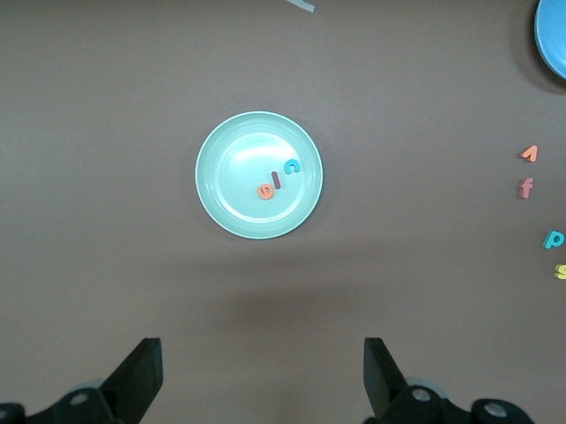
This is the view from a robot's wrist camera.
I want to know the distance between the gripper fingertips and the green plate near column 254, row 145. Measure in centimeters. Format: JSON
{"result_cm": 42.2}
